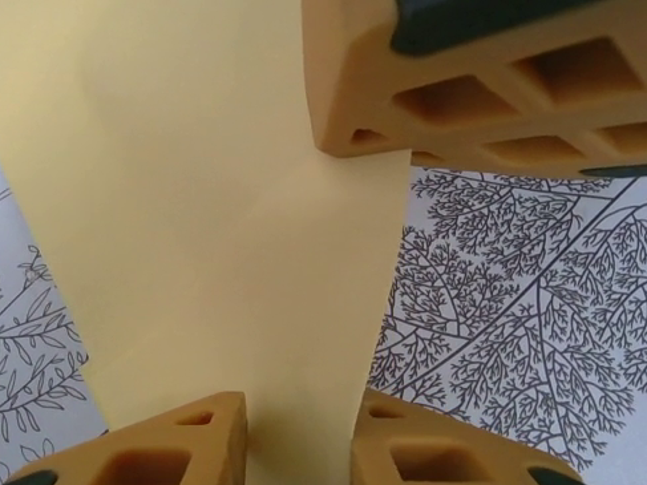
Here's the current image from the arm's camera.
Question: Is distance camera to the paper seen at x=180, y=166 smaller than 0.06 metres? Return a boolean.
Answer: false

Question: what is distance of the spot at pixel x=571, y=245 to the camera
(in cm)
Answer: 13.4

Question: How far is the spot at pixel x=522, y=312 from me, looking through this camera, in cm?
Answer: 12.9

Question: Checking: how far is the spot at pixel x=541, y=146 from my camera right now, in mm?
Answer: 66

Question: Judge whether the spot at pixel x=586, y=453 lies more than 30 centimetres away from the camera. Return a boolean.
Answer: false

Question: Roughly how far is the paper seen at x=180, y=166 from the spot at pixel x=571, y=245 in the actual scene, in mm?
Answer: 97

